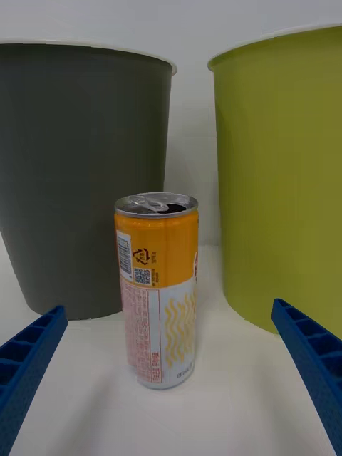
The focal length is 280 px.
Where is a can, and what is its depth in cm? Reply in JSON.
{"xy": [158, 288], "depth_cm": 16.8}
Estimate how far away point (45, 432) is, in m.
0.174
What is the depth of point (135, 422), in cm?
18.0
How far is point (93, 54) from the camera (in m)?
0.181
